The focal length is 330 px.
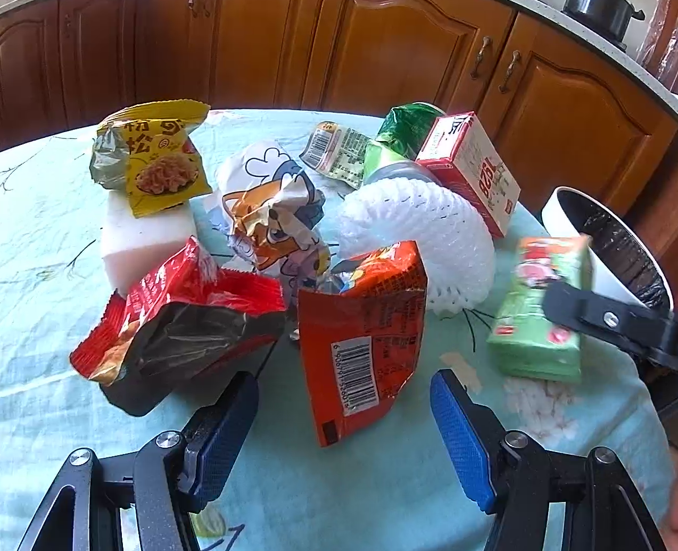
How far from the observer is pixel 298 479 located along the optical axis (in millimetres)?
105

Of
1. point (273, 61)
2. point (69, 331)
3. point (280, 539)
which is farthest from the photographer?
point (273, 61)

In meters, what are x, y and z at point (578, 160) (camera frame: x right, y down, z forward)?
(0.552, -0.274, 0.577)

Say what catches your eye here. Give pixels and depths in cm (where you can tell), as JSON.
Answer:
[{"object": "table", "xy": [11, 272]}, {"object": "green carton", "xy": [538, 314], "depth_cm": 13.5}, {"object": "cabinets", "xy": [251, 32], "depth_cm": 75.2}]

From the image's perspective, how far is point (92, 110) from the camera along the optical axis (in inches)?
37.59

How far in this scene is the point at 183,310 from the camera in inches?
3.26

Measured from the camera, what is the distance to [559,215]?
0.877 ft

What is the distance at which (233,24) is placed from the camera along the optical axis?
751 mm

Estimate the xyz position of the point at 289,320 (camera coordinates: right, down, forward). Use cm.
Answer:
(-2.3, 2.1, 15.2)

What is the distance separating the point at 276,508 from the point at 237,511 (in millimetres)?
15

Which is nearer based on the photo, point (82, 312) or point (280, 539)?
point (280, 539)

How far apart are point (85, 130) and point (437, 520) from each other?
1.391 ft

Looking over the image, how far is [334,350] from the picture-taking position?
0.106 metres

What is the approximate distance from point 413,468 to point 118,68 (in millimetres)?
1585

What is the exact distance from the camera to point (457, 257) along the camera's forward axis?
149 mm

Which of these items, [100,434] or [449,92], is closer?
[100,434]

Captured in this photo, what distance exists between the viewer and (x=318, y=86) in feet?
2.586

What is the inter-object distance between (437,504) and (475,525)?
21 millimetres
